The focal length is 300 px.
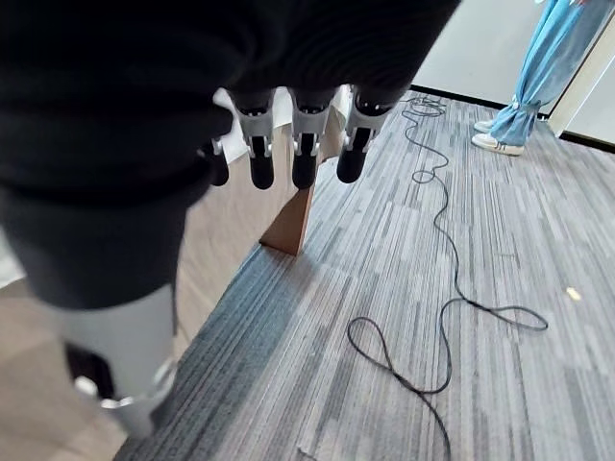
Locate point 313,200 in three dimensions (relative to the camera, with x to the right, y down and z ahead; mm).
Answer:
(51, -191, 1192)

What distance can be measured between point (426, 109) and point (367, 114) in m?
2.475

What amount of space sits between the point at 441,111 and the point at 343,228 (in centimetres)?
169.8

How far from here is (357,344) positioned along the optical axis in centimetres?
73.3

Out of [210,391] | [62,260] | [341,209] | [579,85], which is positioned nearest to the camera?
[62,260]

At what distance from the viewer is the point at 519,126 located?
170.4 centimetres

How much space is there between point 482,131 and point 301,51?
90.00 inches

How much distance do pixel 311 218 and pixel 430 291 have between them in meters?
0.466

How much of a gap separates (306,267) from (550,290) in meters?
0.758

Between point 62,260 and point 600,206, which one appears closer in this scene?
point 62,260

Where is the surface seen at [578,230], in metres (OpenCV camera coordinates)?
(1.102, -0.074, 1.199)

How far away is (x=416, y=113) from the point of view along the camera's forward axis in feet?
6.984

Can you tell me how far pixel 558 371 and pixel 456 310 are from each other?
25.4 centimetres

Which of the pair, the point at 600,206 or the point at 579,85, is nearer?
the point at 600,206

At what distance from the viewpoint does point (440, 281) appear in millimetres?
921

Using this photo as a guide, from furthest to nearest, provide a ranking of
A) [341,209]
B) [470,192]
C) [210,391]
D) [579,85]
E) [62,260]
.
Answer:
[579,85] > [470,192] > [341,209] > [210,391] > [62,260]

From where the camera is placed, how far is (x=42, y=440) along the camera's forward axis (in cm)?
20.3

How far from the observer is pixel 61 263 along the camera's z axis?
0.065 metres

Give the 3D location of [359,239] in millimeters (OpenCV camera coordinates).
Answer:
(203, -30, 1034)

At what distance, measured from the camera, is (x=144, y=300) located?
0.258 feet

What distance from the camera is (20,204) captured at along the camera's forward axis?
57 mm

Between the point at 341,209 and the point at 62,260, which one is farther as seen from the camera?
the point at 341,209

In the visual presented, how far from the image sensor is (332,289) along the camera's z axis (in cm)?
85.9
